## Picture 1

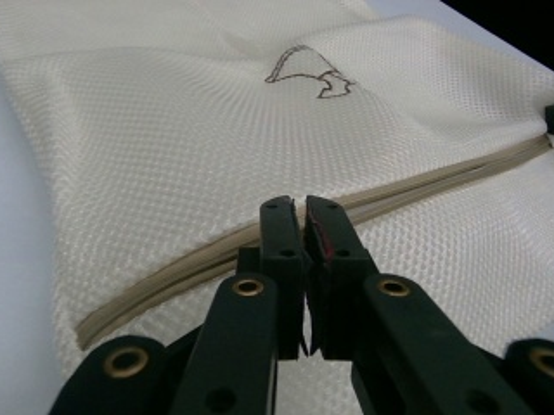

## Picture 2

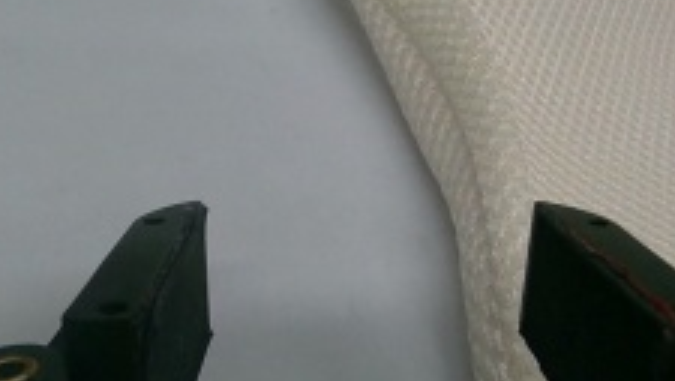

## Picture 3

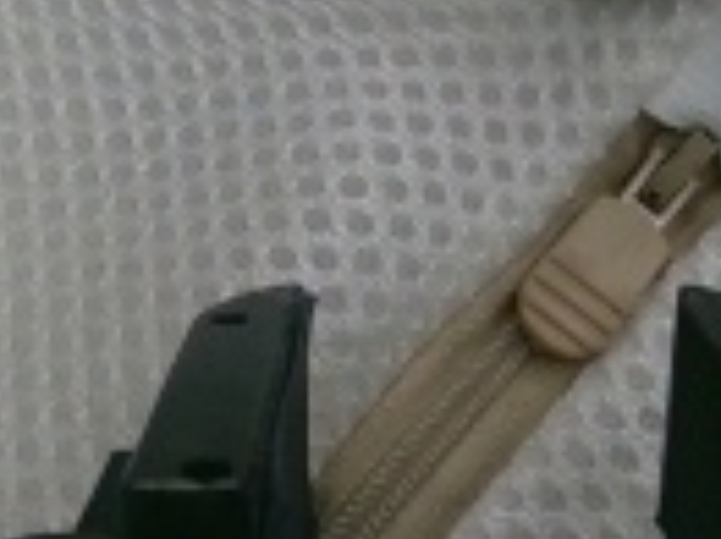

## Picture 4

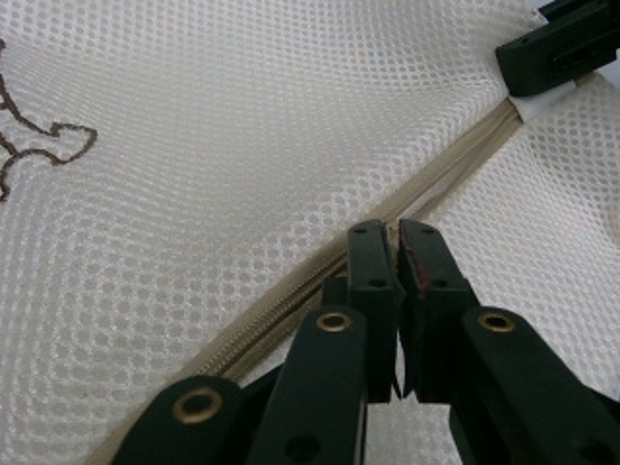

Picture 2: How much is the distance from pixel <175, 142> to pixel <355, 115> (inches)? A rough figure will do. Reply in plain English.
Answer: Estimated: 2 inches.
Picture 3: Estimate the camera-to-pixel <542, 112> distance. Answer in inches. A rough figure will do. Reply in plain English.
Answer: The depth is 6 inches.
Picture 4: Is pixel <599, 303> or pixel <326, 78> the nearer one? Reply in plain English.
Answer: I'd say pixel <599, 303>.
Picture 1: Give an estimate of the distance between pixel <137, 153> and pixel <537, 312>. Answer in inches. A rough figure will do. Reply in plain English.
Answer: Close to 9 inches.
